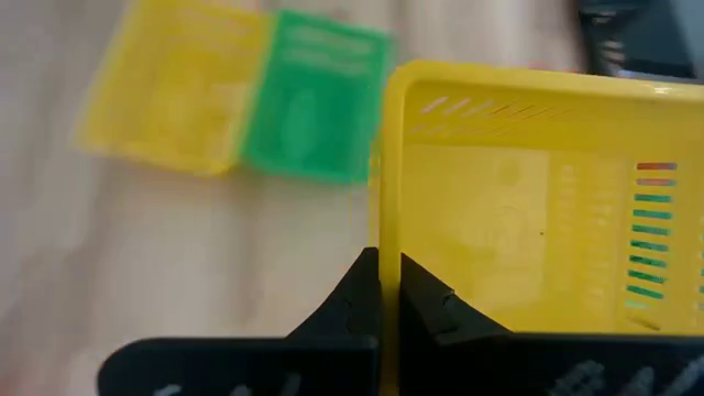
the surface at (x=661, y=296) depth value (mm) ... 173
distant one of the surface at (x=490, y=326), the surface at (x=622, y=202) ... surface at (x=622, y=202)
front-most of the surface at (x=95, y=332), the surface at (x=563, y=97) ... surface at (x=563, y=97)
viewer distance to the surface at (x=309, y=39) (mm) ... 350
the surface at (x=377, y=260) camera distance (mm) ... 94
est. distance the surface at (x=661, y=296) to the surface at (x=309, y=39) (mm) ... 333
